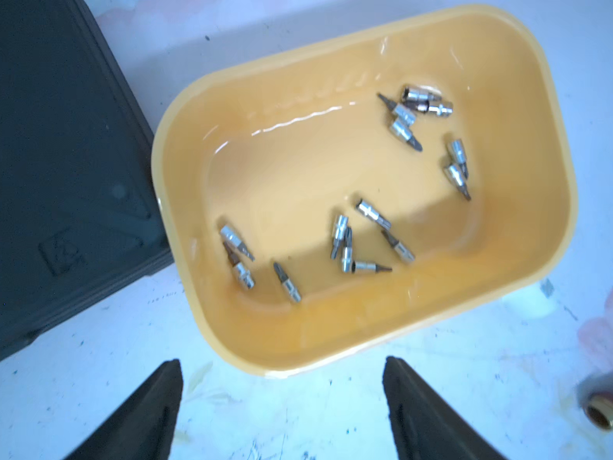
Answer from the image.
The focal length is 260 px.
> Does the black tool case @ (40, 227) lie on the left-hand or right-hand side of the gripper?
left
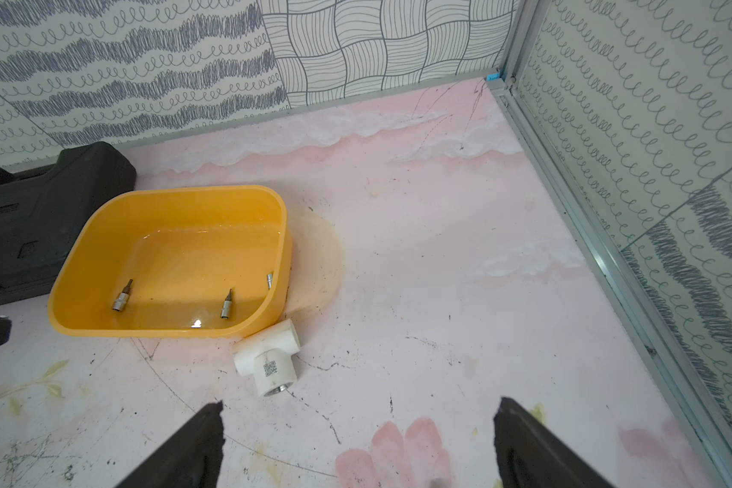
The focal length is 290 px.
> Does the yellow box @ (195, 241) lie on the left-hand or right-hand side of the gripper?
left
